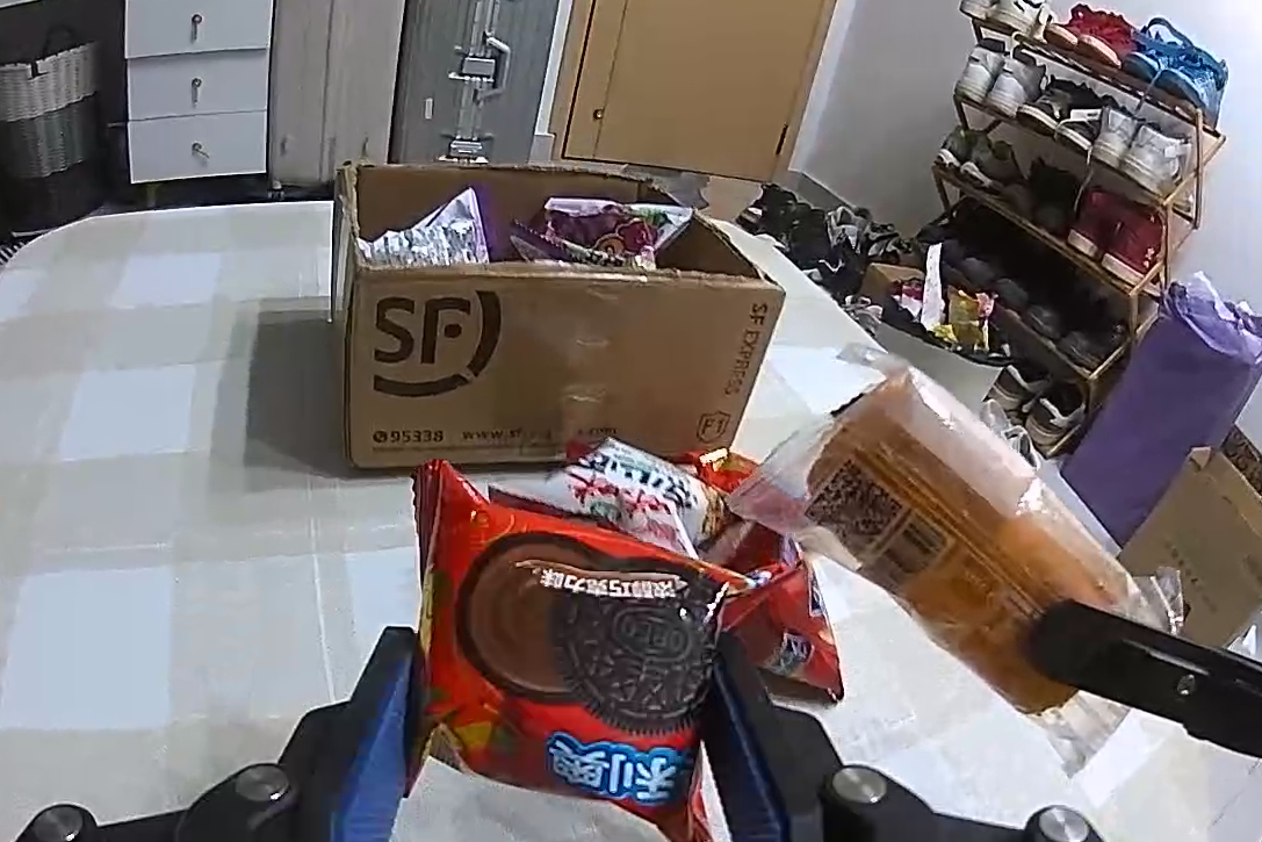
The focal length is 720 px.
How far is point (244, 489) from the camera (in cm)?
39.4
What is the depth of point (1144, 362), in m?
1.41
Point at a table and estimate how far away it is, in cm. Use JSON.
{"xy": [116, 490], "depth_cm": 36.8}
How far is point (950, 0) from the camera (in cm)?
211.5
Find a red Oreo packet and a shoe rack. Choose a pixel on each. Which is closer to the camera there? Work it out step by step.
Red Oreo packet: at (569, 663), depth ≈ 10.7 cm
Shoe rack: at (1068, 175), depth ≈ 161.3 cm
Compare the depths: 10.7 < 161.3
Closer to the camera: red Oreo packet
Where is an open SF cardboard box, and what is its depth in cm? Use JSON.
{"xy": [547, 348], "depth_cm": 40.0}
